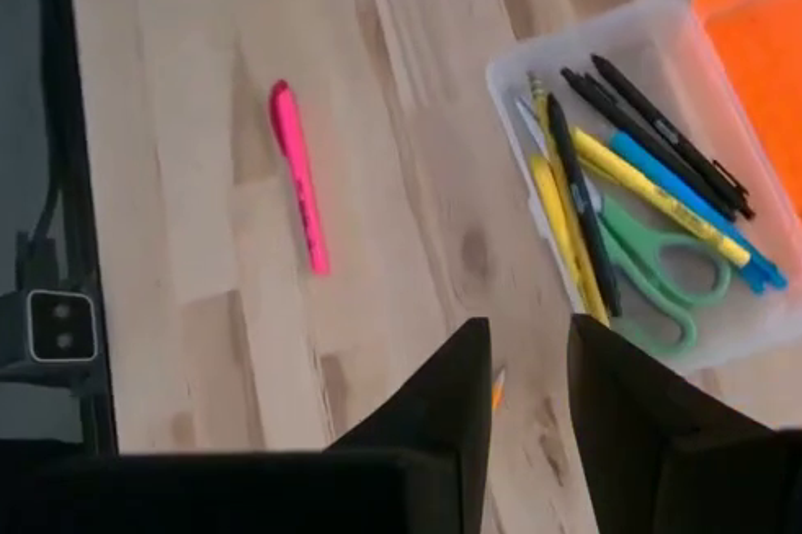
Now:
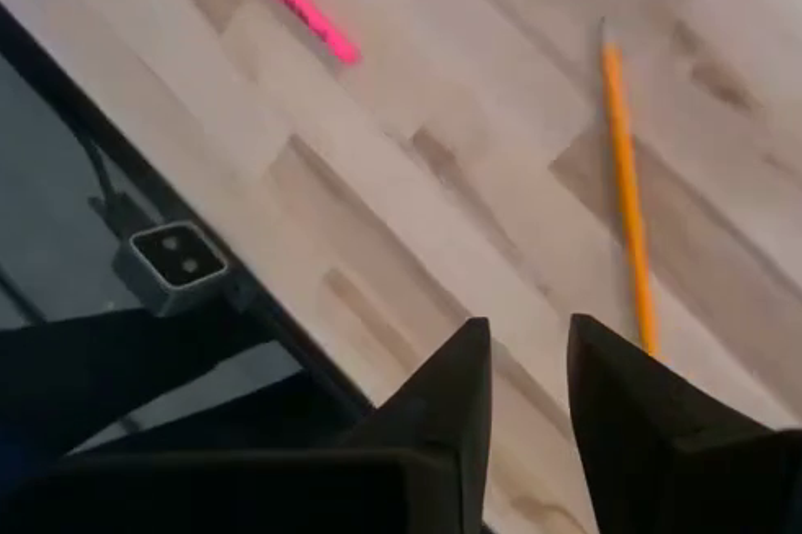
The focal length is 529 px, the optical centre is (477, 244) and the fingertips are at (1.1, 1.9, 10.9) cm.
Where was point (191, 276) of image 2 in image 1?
[57, 353]
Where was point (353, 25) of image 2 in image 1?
[337, 247]
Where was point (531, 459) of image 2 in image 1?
out of view
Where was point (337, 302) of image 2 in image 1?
[167, 444]
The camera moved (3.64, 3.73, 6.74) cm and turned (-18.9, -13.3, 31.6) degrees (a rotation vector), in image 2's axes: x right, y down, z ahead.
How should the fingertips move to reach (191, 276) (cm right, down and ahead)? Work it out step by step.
Same point in image 1: (57, 353)
Lens distortion: small
Without the rotation = (57, 353) rotated by (18.9, 13.3, -31.6) degrees = (295, 320)
Parallax in x = 295 − 191 = 104 px
Pixels from centre = 295 − 477 = -182 px
Depth = (focal length × move right − pixels from centre × move ahead) ÷ parallax = (529 × 3.64 − (-182) × 6.74) ÷ 104 = (1925.56 − (-1226.68)) ÷ 104 = 3152.24 ÷ 104 = 30.3 cm
Right of the camera ≈ -16.5 cm
Down from the camera ≈ 1.9 cm
From the fingertips = (right, down, depth) − fingertips = (-16.5, 1.9, 30.3) − (1.1, 1.9, 10.9) = (-17.6, 0.0, 19.4) cm
Between the fingers? no
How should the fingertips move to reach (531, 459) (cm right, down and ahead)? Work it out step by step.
Same point in image 1: out of view, so can't triangulate
Depth by eye ≈ 30.4 cm
Right of the camera = (x − centre x) × depth ÷ focal length = (531 − 477) × 30.4 ÷ 529 = 3.1 cm
Down from the camera = (y − centre y) × depth ÷ focal length = (459 − 244) × 30.4 ÷ 529 = 12.4 cm
From the fingertips = (right, down, depth) − fingertips = (3.1, 12.4, 30.4) − (1.1, 1.9, 10.9) = (2.0, 10.5, 19.5) cm
Between the fingers? no
